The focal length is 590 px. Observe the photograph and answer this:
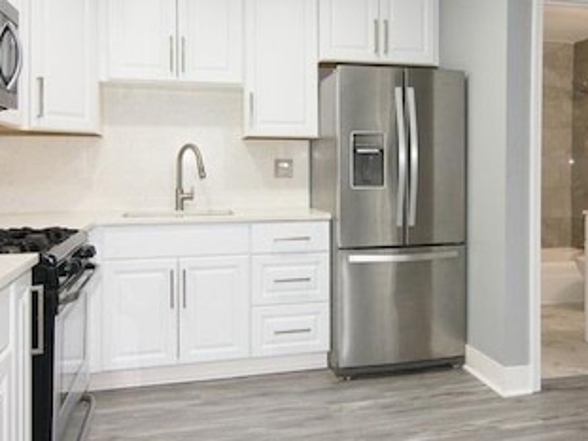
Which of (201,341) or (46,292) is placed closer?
(46,292)

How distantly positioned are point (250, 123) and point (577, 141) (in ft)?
11.8

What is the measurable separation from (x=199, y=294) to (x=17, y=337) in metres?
1.59

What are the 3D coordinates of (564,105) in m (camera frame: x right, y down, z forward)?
(2.66, -1.13, 5.54)

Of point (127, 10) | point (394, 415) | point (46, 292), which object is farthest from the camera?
point (127, 10)

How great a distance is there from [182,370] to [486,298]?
5.72 feet

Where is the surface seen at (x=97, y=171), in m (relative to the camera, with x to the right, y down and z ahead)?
(-1.19, -0.31, 3.79)

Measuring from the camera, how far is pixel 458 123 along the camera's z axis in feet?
11.0

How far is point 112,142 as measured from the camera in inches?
150

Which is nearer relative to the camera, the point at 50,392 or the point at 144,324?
the point at 50,392

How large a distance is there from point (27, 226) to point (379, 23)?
2.27 m

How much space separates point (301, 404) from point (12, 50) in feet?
6.75

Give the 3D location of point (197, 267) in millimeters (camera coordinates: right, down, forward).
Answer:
(-512, 252, 3332)

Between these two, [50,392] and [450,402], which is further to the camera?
[450,402]

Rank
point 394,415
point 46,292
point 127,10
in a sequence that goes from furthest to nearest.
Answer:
point 127,10 > point 394,415 > point 46,292

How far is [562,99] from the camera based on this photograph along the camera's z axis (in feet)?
18.1

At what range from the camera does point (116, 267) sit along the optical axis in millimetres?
3247

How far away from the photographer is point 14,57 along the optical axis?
7.55ft

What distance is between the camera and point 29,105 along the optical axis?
3.10 metres

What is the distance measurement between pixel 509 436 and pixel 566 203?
12.1 feet

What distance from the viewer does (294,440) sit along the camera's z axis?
8.75 ft

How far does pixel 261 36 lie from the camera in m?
3.56

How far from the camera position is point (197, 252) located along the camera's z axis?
131 inches
